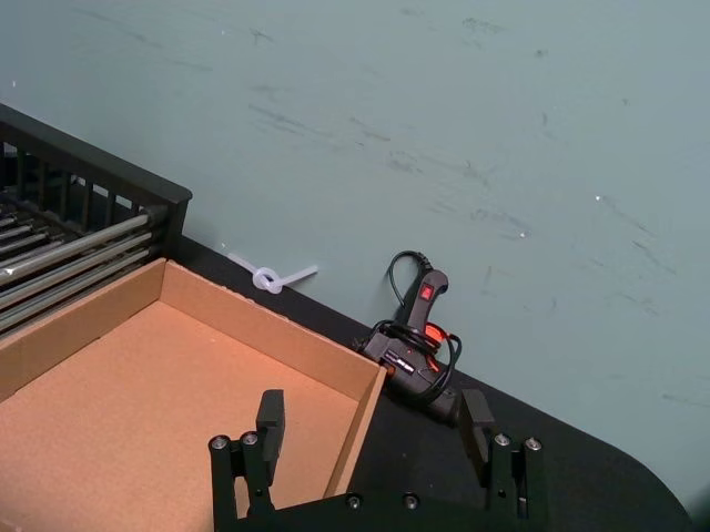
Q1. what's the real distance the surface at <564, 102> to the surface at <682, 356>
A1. Around 23 cm, point to point.

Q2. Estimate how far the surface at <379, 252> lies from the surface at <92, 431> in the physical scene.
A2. About 26 cm, straight-line.

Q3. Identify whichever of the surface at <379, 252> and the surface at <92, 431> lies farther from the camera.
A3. The surface at <379, 252> sits farther back.

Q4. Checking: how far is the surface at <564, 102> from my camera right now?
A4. Around 32 cm.

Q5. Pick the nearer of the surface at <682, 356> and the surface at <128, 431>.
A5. Should be the surface at <128, 431>.

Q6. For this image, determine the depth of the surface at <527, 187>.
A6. Close to 35 cm.

